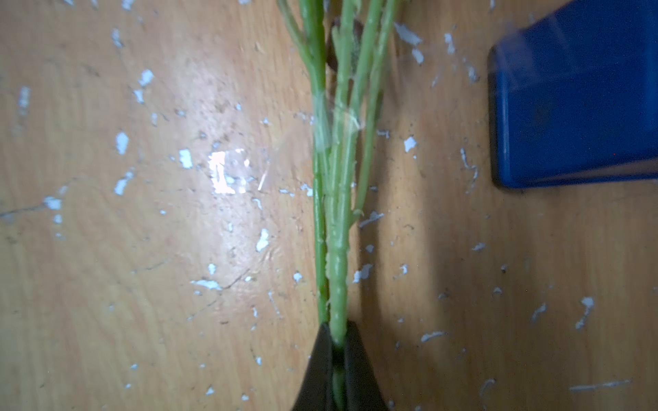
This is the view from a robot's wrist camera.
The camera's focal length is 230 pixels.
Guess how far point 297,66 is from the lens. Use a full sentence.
Measured from the camera, point 297,66 is 106 mm away.
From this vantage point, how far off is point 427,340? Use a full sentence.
The distance from the camera to point 427,340 is 114 mm.
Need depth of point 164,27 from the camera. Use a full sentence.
The distance between the lens and point 164,27 is 104 mm.
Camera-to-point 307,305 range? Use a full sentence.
Point 307,305 is at a depth of 112 mm.
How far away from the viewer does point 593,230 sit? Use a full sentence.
In camera coordinates, point 593,230 has a depth of 112 mm.
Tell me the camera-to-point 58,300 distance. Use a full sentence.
The distance between the lens and point 58,300 is 110 mm.
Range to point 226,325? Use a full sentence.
The z-distance from the camera to point 226,325 is 112 mm.
